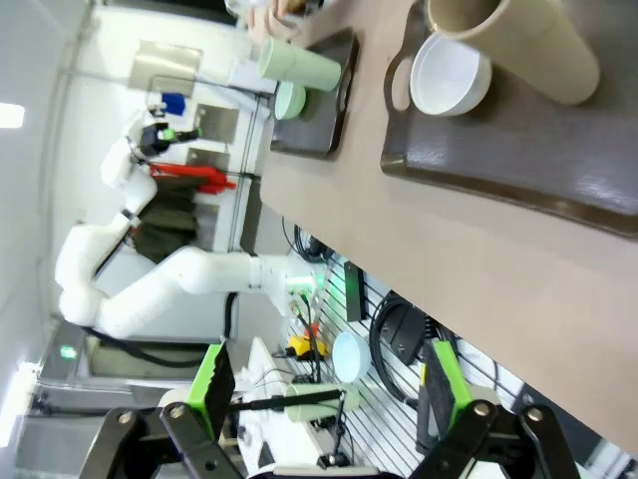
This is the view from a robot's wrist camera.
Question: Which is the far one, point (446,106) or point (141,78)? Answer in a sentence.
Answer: Point (141,78) is deeper.

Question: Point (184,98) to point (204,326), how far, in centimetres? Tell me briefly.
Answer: Close to 284.6 cm.

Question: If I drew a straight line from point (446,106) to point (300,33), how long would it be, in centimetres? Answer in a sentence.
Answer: That's roughly 76.7 cm.

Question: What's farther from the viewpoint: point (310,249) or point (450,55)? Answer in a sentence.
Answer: Point (310,249) is farther.

